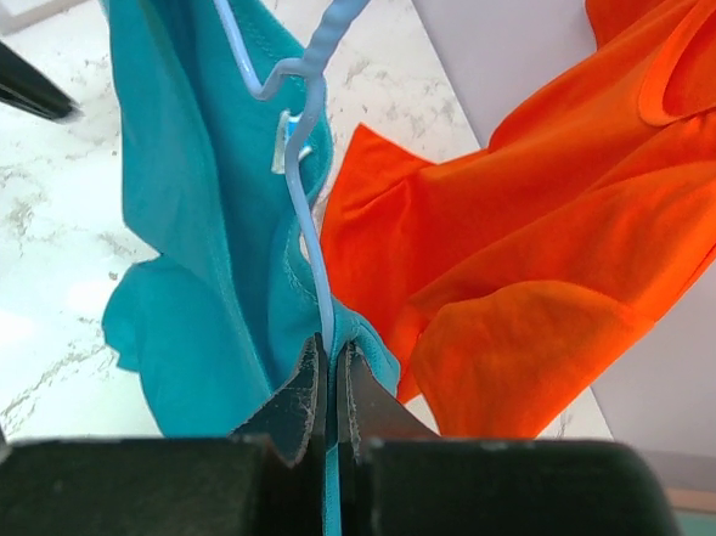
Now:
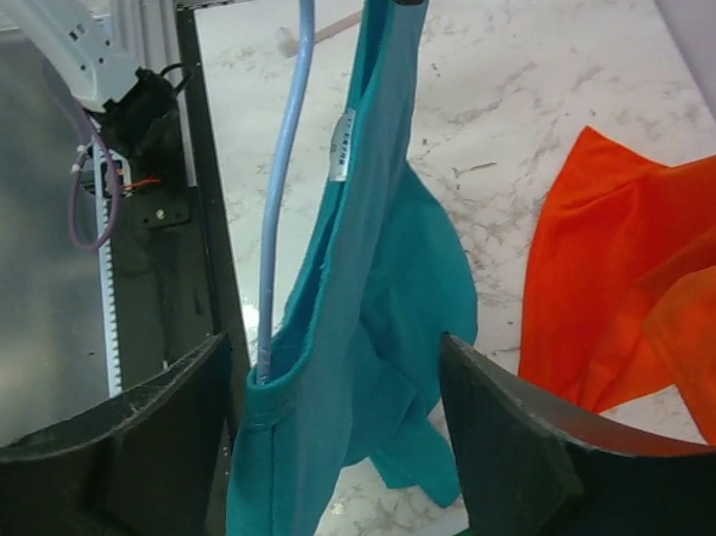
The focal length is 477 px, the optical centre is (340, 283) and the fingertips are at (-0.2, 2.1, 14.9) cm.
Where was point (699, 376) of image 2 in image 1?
[455, 424]
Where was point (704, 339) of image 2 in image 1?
[459, 386]
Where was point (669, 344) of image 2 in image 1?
[432, 383]
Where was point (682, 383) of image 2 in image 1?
[442, 426]
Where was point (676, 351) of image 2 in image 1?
[437, 392]
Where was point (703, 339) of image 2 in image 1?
[458, 386]
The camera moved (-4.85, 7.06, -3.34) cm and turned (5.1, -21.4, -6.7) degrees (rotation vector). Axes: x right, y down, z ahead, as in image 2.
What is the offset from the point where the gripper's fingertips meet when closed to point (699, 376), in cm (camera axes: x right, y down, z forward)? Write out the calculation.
Match in image 1: (455, 424)
Lens distortion: small
With the camera's turn undone = (455, 424) rotated by (-5.1, 21.4, 6.7) degrees = (656, 530)
Disparity in y = 530 − 376 = 154 px
Pixels from centre = 530 − 283 = 247 px
Depth = (focal length × move down − pixels from centre × move ahead) / disparity = (477 × 7.06 − 247 × (-3.34)) / 154 = (3367.62 − (-824.98)) / 154 = 4192.6 / 154 = 27.2 cm
Right of the camera ≈ 20.7 cm
Down from the camera ≈ 5.4 cm
From the fingertips = (right, down, depth) − fingertips = (20.7, 5.4, 27.2) − (-0.2, 2.1, 14.9) = (20.9, 3.3, 12.3) cm
Between the fingers? no
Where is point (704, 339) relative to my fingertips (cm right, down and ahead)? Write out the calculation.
Match in image 1: (459, 386)
Lens distortion: small
With the camera's turn undone = (459, 386) rotated by (-5.1, 21.4, 6.7) degrees = (666, 484)
Disparity in y = 484 − 339 = 145 px
Pixels from centre = 484 − 283 = 201 px
Depth = (focal length × move down − pixels from centre × move ahead) / disparity = (477 × 7.06 − 201 × (-3.34)) / 145 = (3367.62 − (-671.34)) / 145 = 4038.96 / 145 = 27.9 cm
Right of the camera ≈ 21.6 cm
Down from the camera ≈ 3.4 cm
From the fingertips = (right, down, depth) − fingertips = (21.6, 3.4, 27.9) − (-0.2, 2.1, 14.9) = (21.8, 1.3, 13.0) cm
Between the fingers? no
